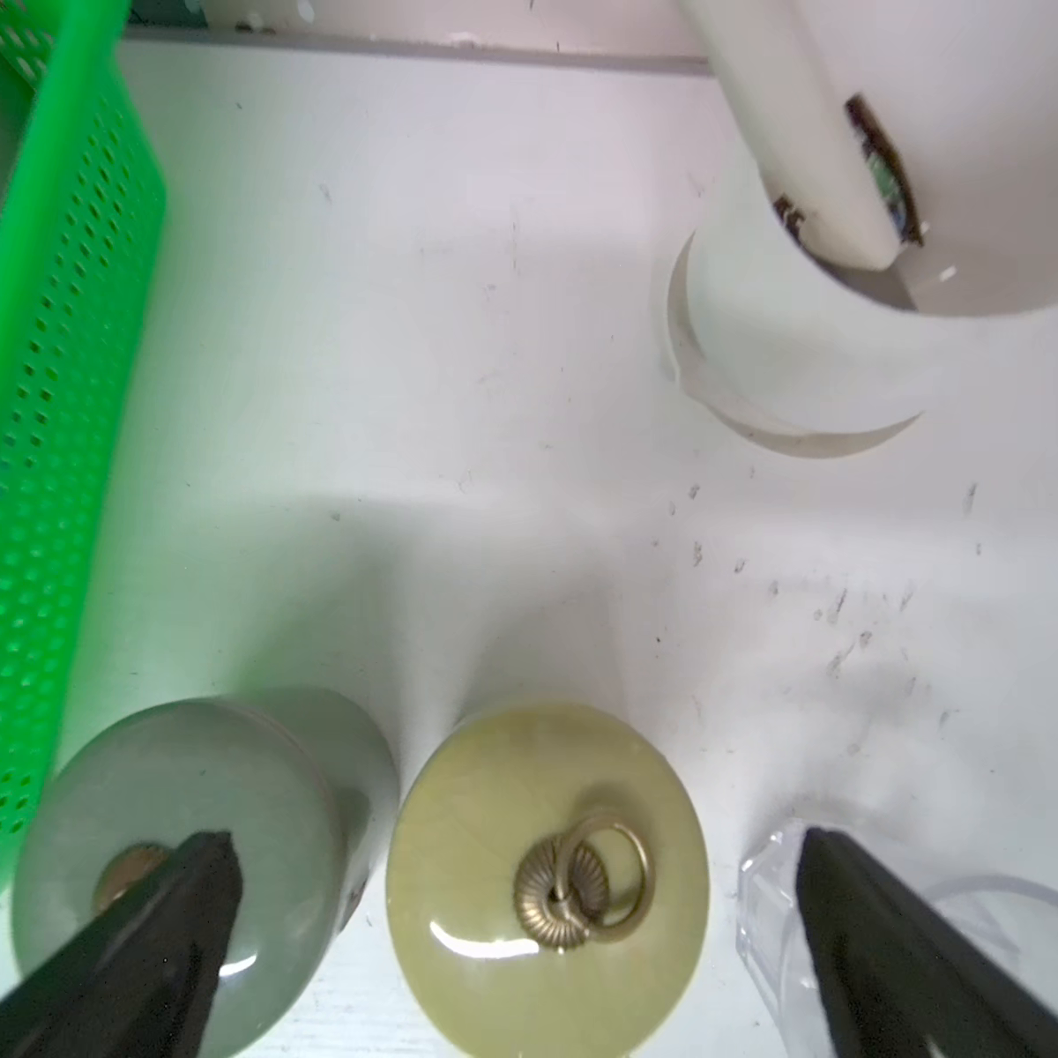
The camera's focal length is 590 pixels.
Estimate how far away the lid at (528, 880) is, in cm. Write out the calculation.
Physical span ≈ 7.7 cm
Edge pixels: (387, 880), (708, 880)
Span in pixels = 708 - 387 = 321 px
Depth = focal length × physical span / span in pixels = 590 × 7.7 / 321 = 14.2 cm
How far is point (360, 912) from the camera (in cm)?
22.0
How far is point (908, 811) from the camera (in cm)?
22.7
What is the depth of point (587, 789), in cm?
13.9
